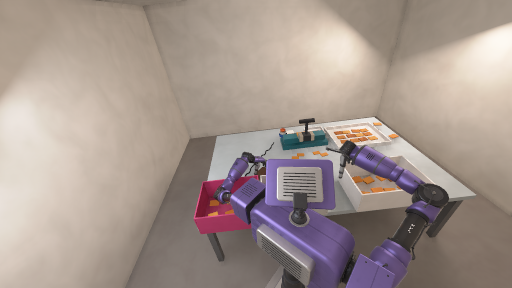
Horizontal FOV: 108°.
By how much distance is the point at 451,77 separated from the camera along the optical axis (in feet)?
8.77

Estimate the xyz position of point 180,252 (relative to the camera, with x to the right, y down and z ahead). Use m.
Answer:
(-0.900, 1.293, 2.260)

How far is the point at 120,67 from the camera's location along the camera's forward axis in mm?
2355

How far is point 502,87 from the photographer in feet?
7.03

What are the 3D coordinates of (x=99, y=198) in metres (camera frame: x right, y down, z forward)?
(-1.510, 0.526, 1.831)

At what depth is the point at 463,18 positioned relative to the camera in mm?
2441

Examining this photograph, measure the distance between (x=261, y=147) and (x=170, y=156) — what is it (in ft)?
5.88

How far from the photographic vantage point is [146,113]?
9.194ft

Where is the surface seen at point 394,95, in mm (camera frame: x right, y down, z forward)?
(2762, -967, 3782)

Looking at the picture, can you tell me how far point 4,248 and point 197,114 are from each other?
3.28 metres

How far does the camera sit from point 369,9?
3.26 metres

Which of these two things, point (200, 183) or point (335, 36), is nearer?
point (200, 183)

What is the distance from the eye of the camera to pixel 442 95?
282.9 cm

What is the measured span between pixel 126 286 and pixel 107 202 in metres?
0.94

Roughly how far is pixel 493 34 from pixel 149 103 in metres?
4.46

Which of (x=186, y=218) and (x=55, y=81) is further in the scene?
(x=186, y=218)

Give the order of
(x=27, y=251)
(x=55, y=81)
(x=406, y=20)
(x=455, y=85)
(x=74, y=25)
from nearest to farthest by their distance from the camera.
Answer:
(x=27, y=251) → (x=55, y=81) → (x=74, y=25) → (x=455, y=85) → (x=406, y=20)

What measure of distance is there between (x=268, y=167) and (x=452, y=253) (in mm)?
2401

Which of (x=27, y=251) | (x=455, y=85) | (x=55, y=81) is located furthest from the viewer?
(x=455, y=85)

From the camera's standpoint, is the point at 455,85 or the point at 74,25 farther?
the point at 455,85

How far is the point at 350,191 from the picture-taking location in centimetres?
173.6

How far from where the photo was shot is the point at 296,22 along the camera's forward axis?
10.842 feet

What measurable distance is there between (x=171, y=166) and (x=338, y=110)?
3.69 metres
